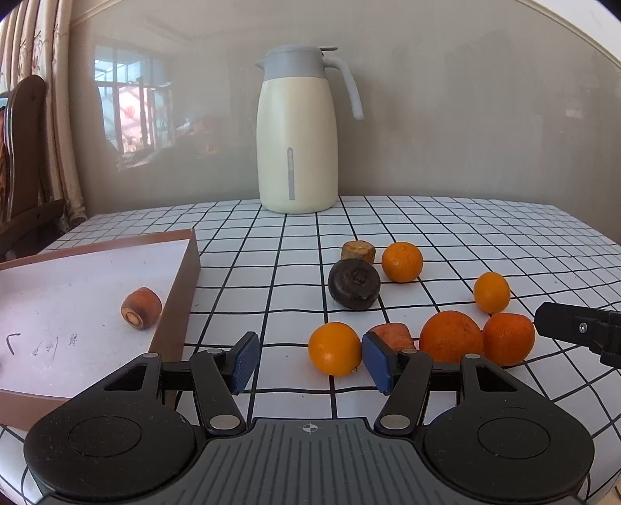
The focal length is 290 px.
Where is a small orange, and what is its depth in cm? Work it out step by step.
Position in the image: (335, 349)
Endpoints: (334, 321), (334, 375)
Span in the image = 375 − 321 = 54 px
Actual span ≈ 3.2 cm
Depth = focal length × actual span ÷ span in the image = 290 × 3.2 ÷ 54 = 17.2 cm
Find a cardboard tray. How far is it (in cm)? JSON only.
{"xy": [65, 335], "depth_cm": 18.7}
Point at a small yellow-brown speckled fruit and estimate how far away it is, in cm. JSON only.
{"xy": [141, 307], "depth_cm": 19.6}
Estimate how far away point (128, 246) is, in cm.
26.6
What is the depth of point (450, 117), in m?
0.492
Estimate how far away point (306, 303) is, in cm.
24.2
